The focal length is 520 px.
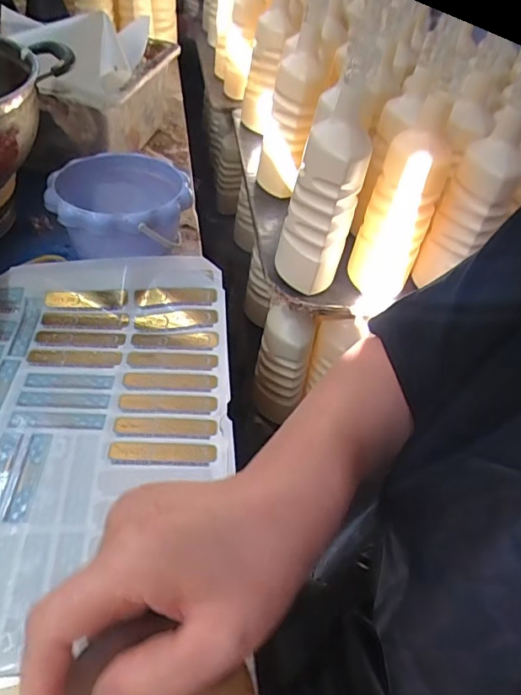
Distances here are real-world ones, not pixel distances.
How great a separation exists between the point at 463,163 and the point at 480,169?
55 mm

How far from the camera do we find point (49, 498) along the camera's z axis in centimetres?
41.9

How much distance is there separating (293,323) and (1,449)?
39.4 cm

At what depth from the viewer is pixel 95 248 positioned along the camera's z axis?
1.887ft

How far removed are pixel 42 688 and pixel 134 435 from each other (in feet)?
0.952

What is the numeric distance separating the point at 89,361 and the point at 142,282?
108 mm

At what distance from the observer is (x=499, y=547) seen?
0.225m

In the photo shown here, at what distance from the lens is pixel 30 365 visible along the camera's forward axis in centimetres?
51.9

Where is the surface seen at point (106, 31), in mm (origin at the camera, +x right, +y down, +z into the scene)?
(-188, -386, 629)

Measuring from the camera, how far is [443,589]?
0.240 m

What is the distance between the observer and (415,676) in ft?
0.806

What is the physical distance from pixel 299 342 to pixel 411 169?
26.7 centimetres

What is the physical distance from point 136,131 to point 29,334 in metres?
0.453

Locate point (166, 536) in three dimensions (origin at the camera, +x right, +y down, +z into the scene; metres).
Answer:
(-0.037, 0.075, 0.203)

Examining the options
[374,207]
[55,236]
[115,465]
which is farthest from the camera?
[55,236]

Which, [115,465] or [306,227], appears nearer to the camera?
[115,465]

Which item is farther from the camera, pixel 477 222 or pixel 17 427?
pixel 477 222

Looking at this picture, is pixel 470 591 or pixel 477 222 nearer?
pixel 470 591

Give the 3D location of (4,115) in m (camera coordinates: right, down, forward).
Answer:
(-0.251, -0.227, 0.506)

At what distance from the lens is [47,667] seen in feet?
0.613

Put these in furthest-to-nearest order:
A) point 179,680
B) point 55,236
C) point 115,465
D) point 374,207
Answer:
point 55,236 → point 374,207 → point 115,465 → point 179,680

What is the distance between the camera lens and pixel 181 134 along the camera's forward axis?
3.179 ft

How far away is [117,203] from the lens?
639mm
